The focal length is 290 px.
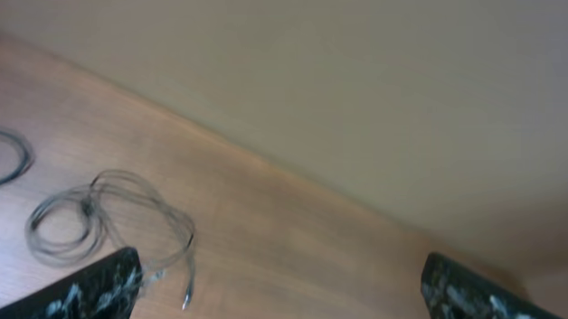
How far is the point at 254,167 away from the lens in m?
0.64

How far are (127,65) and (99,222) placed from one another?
0.996ft

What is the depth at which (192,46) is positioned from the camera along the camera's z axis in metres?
0.51

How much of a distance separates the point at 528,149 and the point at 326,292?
1.593 feet

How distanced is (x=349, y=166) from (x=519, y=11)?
0.39m

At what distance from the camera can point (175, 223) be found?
48.3 centimetres

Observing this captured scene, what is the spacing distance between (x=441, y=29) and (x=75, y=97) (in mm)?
630

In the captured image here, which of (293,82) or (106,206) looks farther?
(293,82)

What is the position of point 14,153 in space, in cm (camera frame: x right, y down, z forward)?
(-39.7, -0.9, 42.8)

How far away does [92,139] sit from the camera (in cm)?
49.9

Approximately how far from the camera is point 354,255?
2.065 ft

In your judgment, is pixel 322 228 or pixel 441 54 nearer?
pixel 441 54

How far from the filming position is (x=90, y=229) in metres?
0.42

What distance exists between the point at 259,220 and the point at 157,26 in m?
0.39

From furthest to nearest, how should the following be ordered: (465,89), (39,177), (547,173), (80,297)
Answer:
(547,173)
(465,89)
(39,177)
(80,297)

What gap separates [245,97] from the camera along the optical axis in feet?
1.89

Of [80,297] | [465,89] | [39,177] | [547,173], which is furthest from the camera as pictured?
[547,173]

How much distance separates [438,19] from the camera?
1.412 ft

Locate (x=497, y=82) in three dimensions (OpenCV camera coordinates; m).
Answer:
(0.358, -0.129, 0.485)

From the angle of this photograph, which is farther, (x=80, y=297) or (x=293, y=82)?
(x=293, y=82)

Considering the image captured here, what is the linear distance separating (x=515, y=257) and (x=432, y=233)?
0.902 ft

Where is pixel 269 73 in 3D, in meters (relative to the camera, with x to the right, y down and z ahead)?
(-0.025, -0.155, 0.531)

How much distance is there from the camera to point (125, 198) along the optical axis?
0.47m
